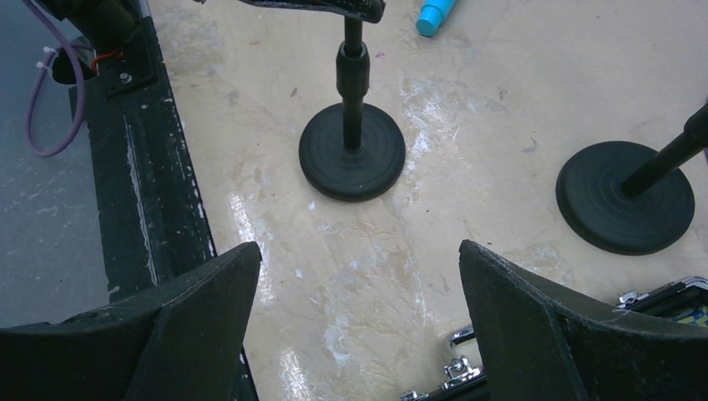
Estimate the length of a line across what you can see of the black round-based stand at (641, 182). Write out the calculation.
Real size ≈ 10.2 cm
Edge pixels: (627, 142), (664, 248)
Size in the image = √((664 - 627)² + (248 - 142)²) = 112 px
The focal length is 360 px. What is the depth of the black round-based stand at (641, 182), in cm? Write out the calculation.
Depth = focal length · real size / size in the image = 360 · 10.2 / 112 = 32.8 cm
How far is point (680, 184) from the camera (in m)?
0.316
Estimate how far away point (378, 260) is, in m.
0.344
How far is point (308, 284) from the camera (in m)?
0.344
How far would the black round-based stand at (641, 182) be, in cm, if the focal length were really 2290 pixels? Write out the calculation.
Depth = focal length · real size / size in the image = 2290 · 10.2 / 112 = 208.6 cm
